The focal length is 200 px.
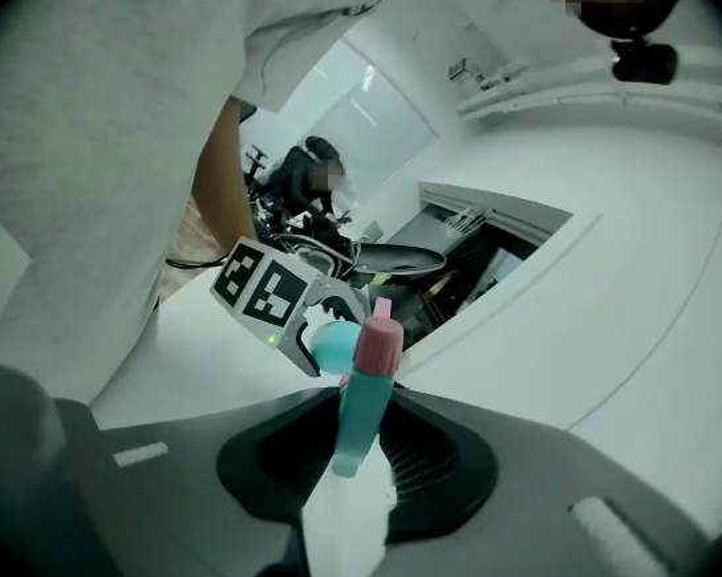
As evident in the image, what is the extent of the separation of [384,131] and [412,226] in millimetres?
1246

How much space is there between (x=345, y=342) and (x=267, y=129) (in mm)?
2870

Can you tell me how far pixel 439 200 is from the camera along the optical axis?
188.8cm

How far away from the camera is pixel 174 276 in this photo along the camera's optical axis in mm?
1055

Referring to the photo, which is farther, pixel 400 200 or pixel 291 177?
pixel 400 200

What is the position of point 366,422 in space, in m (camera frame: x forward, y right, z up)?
(0.089, 0.003, -0.067)

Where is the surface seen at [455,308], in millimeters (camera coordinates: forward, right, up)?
(1626, 815, -173)

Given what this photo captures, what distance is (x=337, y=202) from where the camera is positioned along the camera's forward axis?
2.512 metres

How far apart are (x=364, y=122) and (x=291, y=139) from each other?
91.5cm

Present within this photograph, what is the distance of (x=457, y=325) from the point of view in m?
0.748

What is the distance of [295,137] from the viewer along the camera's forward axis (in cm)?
201.9

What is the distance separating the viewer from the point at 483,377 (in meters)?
0.562

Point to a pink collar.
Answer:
(376, 342)

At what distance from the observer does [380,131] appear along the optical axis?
2078mm

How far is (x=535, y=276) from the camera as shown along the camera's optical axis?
598 millimetres

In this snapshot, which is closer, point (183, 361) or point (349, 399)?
point (349, 399)

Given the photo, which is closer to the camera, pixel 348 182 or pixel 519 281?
pixel 519 281

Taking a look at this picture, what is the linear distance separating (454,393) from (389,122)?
277.8cm
